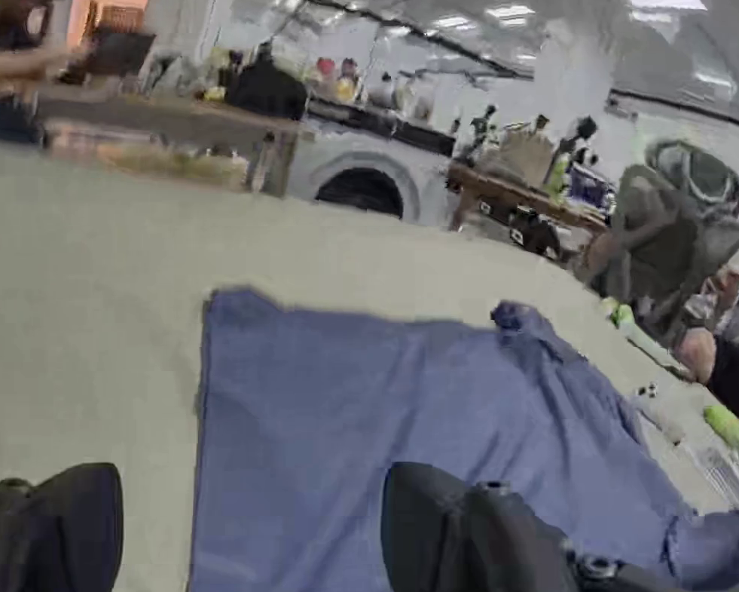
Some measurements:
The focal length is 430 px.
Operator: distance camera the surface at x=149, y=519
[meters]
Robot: 0.24 m
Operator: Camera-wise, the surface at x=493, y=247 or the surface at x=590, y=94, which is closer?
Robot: the surface at x=493, y=247
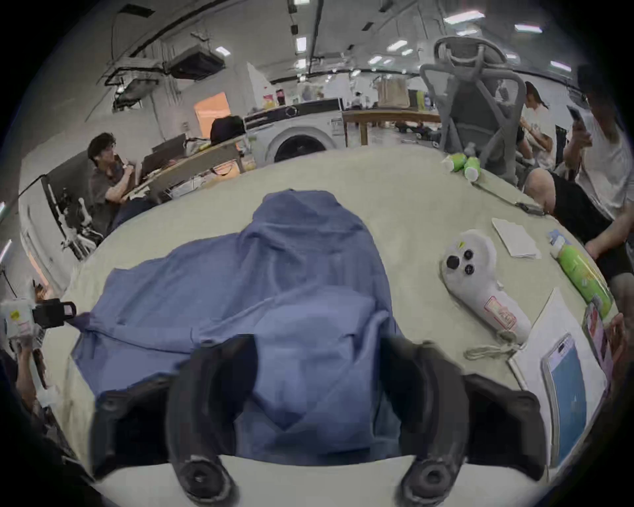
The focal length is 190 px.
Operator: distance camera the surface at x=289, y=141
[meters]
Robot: 1.03 m
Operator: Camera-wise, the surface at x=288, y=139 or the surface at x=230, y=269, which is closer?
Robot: the surface at x=230, y=269
